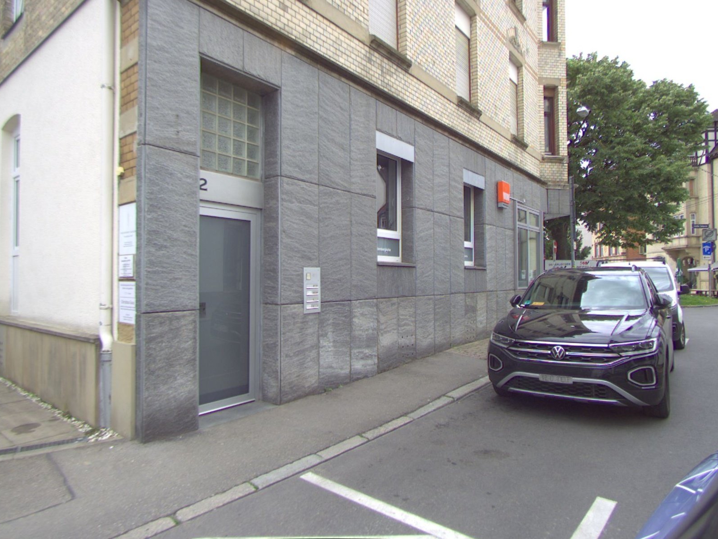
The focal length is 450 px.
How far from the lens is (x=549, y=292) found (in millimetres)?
7051

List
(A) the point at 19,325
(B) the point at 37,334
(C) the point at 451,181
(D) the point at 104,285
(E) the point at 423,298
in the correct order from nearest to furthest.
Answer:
(D) the point at 104,285, (B) the point at 37,334, (A) the point at 19,325, (E) the point at 423,298, (C) the point at 451,181

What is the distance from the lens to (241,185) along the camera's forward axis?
500cm

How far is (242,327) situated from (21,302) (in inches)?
133

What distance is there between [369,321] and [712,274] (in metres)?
44.8

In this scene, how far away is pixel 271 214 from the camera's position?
5205mm

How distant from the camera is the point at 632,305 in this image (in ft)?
17.8

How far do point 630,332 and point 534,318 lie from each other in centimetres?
93

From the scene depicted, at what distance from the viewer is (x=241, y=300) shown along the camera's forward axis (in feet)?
16.9

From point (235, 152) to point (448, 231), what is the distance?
4642mm

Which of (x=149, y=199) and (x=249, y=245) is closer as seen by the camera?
(x=149, y=199)

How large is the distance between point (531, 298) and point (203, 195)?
175 inches

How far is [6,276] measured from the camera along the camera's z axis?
21.5 feet

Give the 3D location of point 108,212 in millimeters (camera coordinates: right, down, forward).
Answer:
(-2398, -525, 4120)

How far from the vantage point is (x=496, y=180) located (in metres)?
10.3

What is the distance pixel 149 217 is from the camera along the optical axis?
3827 millimetres

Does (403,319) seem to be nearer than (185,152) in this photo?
No

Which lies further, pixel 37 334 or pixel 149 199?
pixel 37 334

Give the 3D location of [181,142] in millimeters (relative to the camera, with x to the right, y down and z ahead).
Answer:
(-1677, -1159, 4103)

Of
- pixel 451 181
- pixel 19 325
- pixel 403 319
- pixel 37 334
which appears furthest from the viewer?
pixel 451 181

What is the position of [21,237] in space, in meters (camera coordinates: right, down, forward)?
(-4.67, -0.42, 5.90)

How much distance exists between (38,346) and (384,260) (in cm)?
459

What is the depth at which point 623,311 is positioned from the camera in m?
5.68
